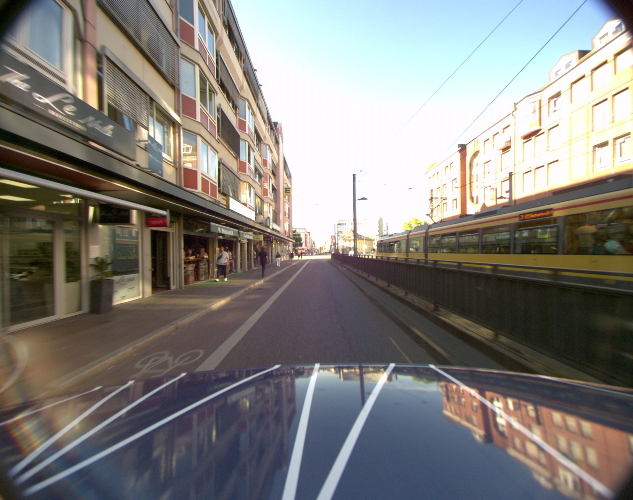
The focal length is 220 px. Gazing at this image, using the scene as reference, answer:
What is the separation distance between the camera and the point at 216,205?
11.0m

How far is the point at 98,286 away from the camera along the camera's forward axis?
537 cm

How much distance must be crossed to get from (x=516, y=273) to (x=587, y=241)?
2.15 metres

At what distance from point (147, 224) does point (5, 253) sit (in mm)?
4419

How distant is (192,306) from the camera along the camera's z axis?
6.78m

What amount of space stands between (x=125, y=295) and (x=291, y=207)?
3743 centimetres

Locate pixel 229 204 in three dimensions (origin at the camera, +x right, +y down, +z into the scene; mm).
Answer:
(-4363, -2362, 11015)

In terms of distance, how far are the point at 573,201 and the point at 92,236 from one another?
45.2 ft

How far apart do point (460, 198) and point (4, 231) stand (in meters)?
42.8

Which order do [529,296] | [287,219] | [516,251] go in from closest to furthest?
[529,296] → [516,251] → [287,219]

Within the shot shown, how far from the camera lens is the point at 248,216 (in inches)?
550

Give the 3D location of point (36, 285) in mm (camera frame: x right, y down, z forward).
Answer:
(-6516, 769, 5158)

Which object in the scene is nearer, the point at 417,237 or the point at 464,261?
the point at 464,261

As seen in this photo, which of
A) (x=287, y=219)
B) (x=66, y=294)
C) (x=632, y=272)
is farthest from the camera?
(x=287, y=219)

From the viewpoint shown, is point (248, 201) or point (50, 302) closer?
point (50, 302)

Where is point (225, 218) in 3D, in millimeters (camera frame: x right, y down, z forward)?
(-4449, -1626, 10741)

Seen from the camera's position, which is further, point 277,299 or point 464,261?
point 464,261

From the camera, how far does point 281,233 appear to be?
2895 cm

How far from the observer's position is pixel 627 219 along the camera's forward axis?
7.27 meters

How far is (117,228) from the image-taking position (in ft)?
17.5

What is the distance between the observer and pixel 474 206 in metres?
32.8

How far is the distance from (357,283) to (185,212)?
7.19 m

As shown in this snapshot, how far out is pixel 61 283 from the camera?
495cm
